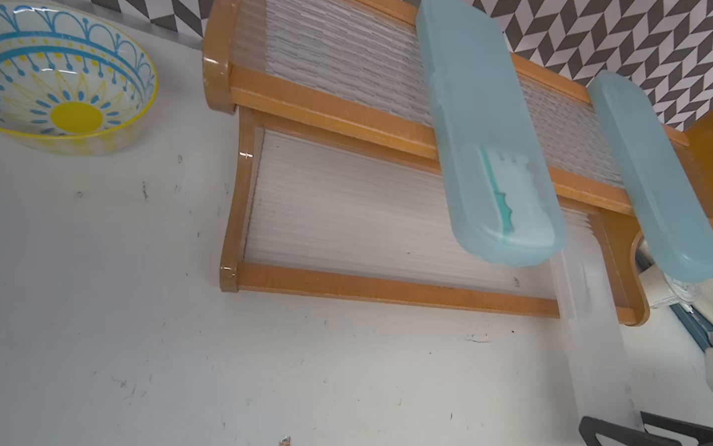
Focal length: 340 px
Question: The spot at pixel 483,279 further away than the spot at pixel 454,67? (yes/no)
Answer: Yes.

Question: Please report the distance between the lens and the spot at pixel 553,333. Use cm. Digits only.
Answer: 36.2

Question: Calculate the distance from the spot at pixel 139,172 to the spot at pixel 553,333. Use cm. Digits only.
Answer: 45.5

